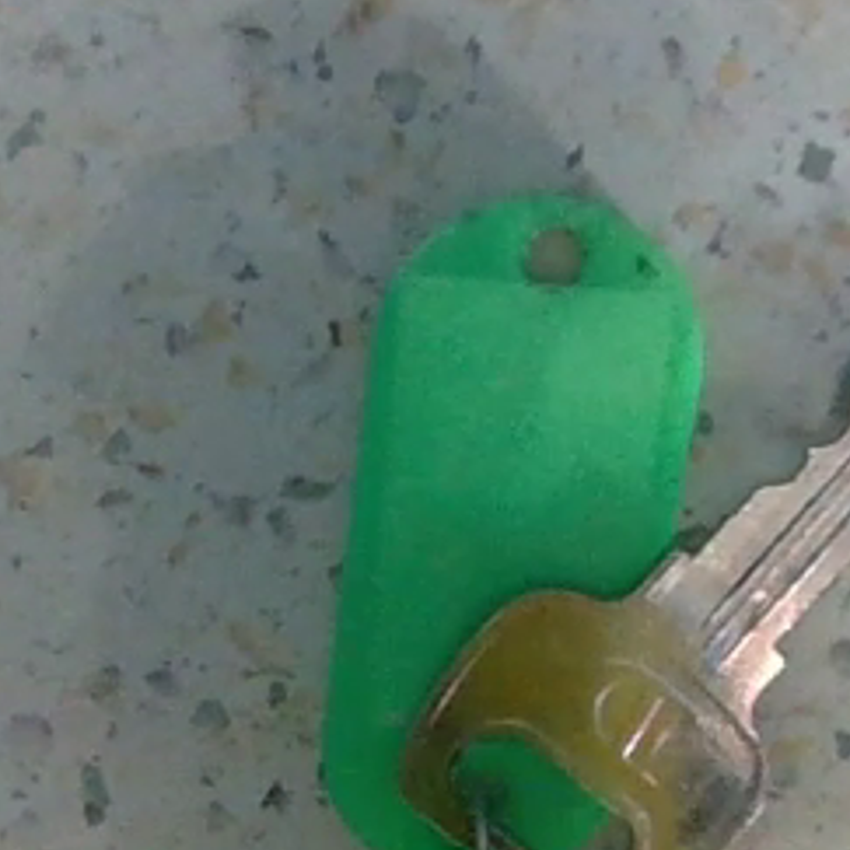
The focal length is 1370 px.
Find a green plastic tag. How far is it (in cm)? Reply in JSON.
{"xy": [533, 376], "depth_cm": 9.0}
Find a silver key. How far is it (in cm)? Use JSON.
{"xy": [634, 690], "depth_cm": 9.5}
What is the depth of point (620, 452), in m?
0.09
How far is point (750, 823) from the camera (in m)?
0.10
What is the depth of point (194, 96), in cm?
8.8
